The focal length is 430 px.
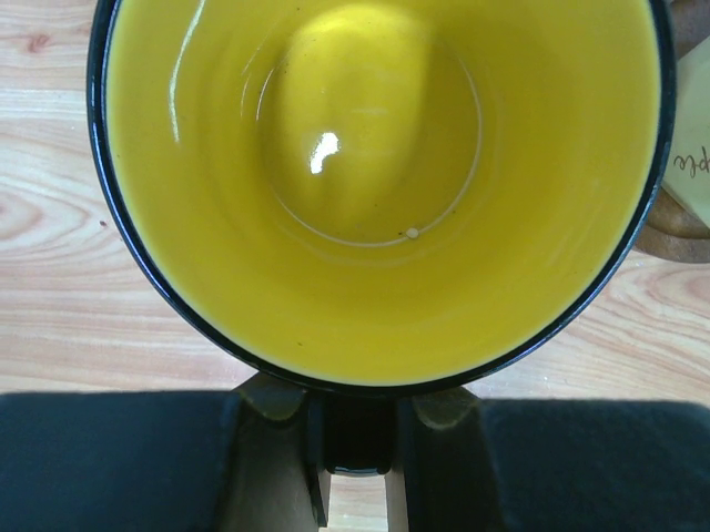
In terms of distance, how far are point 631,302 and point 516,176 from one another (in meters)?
0.111

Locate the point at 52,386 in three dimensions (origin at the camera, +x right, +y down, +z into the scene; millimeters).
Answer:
(-139, 52, 192)

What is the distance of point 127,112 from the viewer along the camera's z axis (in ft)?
0.251

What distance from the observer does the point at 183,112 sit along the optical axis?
9.1 cm

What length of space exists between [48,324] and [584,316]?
9.12 inches

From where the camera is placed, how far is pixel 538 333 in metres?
0.079

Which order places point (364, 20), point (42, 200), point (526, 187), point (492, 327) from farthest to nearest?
point (42, 200)
point (364, 20)
point (526, 187)
point (492, 327)

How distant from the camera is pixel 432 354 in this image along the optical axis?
0.279 ft

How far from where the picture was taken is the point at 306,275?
109 mm

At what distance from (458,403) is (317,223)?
0.084m

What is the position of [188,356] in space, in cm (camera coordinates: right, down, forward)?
(-7.6, 3.8, 18.9)

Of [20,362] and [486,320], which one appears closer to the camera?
[486,320]

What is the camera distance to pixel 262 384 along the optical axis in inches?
3.34

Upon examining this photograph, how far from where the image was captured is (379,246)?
0.141 meters

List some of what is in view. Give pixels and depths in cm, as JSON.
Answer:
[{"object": "yellow mug", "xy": [377, 190], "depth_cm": 14.3}, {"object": "brown coaster", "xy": [679, 238], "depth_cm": 16.7}]

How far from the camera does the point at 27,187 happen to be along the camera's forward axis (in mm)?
172

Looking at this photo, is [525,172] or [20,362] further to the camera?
[20,362]

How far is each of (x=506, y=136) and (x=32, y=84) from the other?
174 millimetres
